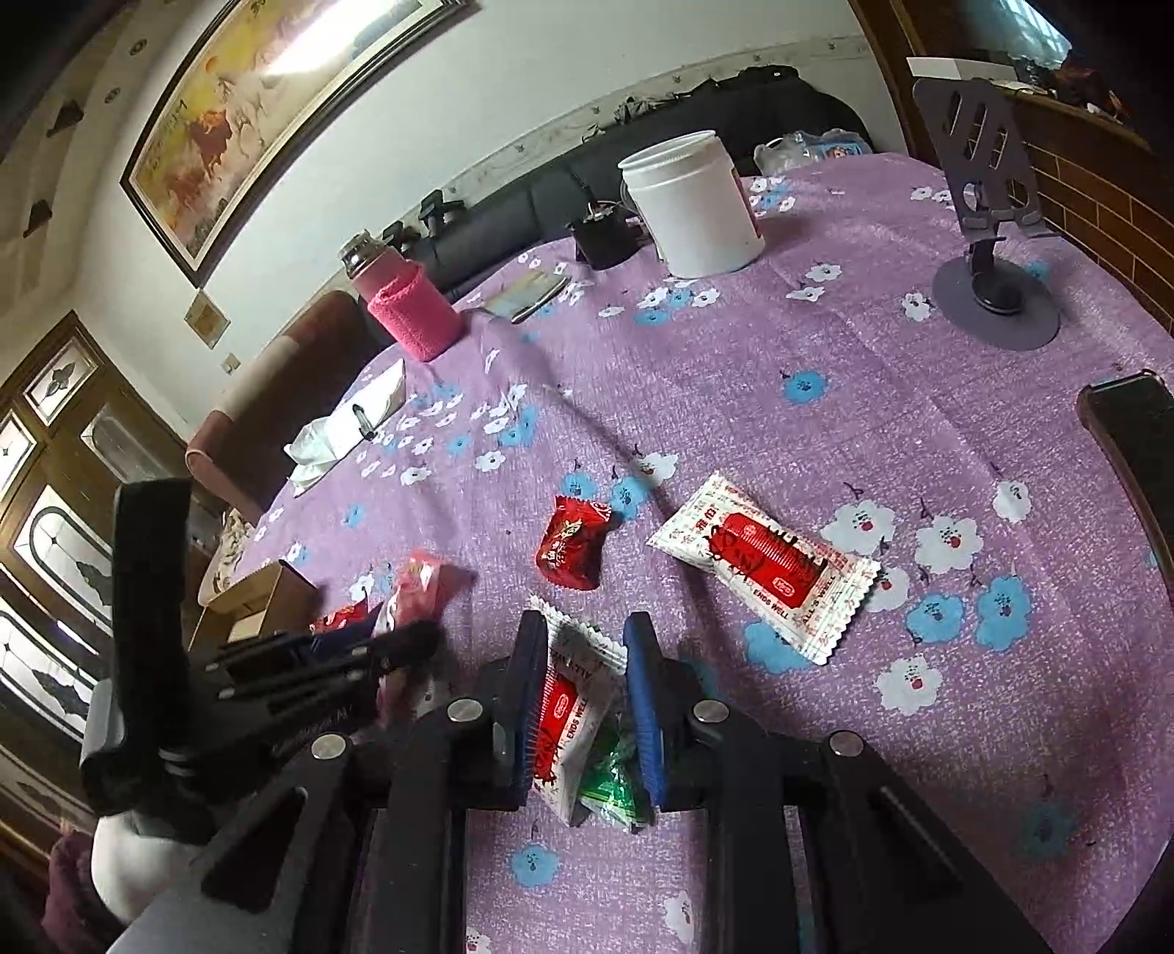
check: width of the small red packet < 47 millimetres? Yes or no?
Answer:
yes
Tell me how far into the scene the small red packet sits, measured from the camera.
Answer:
roughly 184 millimetres
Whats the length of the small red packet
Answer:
roughly 39 millimetres
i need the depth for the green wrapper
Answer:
roughly 117 millimetres
